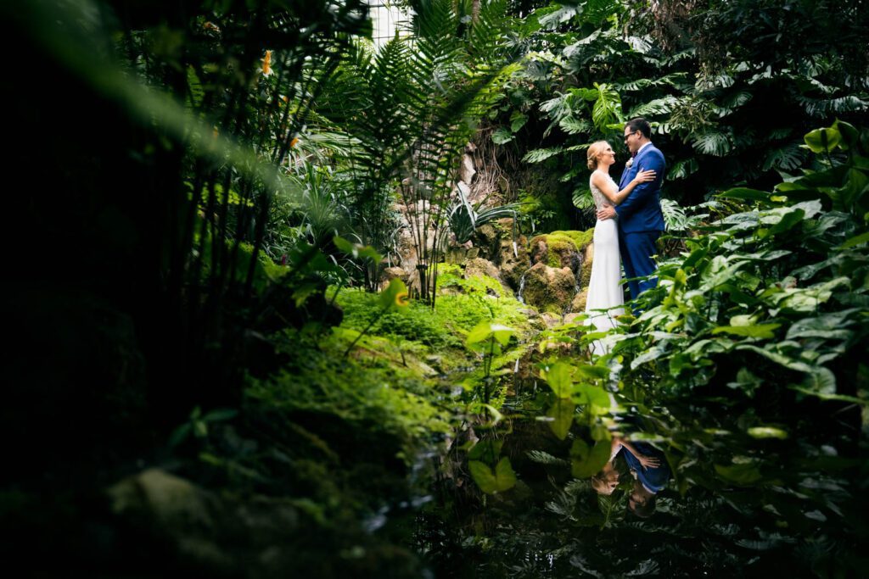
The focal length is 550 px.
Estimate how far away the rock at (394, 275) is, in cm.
587.1
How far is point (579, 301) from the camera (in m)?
5.85
